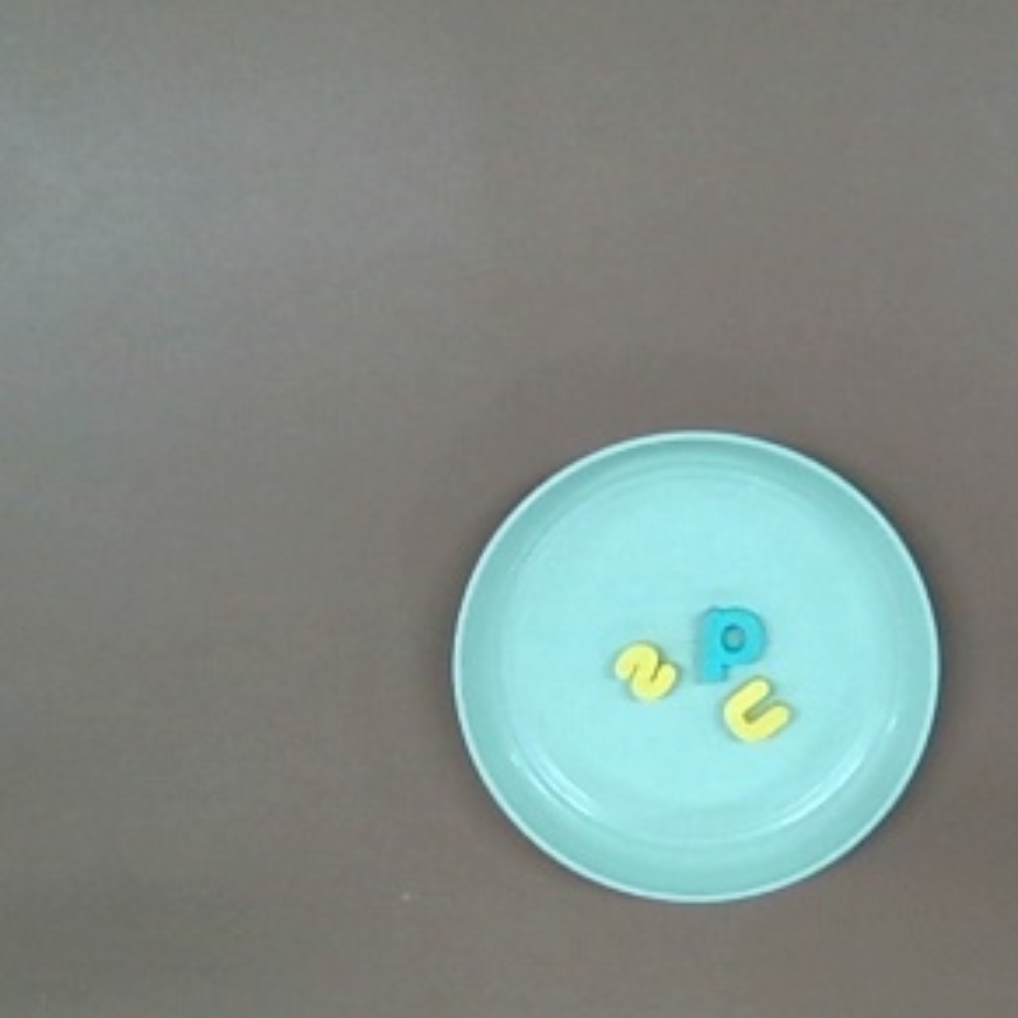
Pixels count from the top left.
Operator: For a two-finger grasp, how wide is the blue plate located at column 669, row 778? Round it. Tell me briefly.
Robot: Around 0.20 meters across.
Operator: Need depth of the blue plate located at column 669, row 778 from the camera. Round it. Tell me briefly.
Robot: The depth is 0.58 meters.
